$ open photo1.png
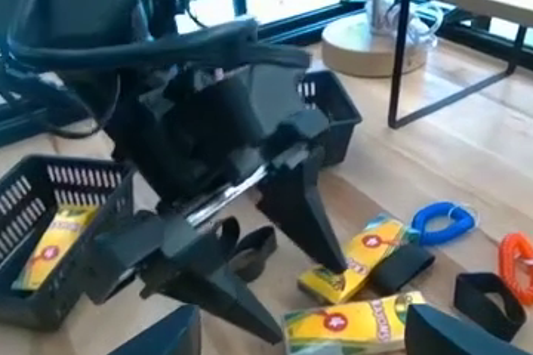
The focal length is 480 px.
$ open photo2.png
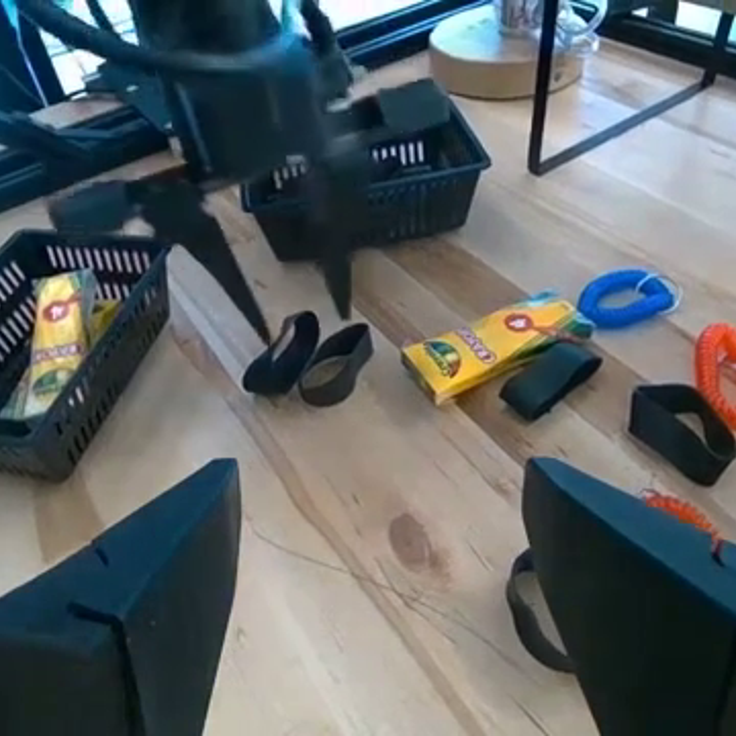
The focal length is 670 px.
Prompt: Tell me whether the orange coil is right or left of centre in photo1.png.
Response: right

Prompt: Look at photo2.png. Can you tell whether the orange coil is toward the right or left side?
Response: right

